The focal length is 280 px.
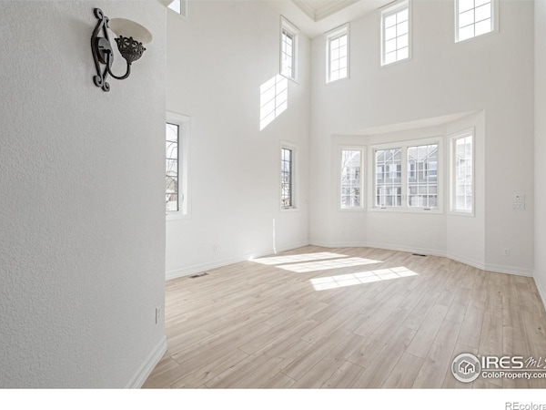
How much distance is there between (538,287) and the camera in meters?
3.48

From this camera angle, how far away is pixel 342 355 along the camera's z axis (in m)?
1.99

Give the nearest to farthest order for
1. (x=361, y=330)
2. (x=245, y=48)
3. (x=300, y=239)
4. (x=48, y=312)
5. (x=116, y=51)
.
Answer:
(x=48, y=312), (x=116, y=51), (x=361, y=330), (x=245, y=48), (x=300, y=239)

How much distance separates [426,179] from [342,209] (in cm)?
180

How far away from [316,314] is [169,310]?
4.87ft

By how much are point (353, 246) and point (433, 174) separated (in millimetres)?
2237

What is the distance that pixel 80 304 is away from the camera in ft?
3.74

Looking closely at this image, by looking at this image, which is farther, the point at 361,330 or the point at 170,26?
the point at 170,26

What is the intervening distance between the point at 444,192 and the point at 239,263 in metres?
4.14

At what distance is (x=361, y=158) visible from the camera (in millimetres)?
6432

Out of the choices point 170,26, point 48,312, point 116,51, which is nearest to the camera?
point 48,312

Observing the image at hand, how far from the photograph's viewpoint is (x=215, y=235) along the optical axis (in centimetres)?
445

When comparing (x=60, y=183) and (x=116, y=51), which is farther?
(x=116, y=51)

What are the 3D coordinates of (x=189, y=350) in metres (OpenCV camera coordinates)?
(-0.62, 1.08, 2.05)

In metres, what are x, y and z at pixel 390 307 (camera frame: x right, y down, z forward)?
(1.23, 1.07, 2.89)

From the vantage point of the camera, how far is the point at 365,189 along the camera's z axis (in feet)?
21.1

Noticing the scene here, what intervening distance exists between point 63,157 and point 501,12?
6090mm

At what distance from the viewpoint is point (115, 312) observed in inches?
54.5

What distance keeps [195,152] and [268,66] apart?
2.59m

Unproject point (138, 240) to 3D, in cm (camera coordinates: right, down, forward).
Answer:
(-80, 21, 163)

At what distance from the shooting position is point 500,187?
424cm

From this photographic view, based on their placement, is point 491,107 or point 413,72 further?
point 413,72

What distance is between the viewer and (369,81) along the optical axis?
5733 mm
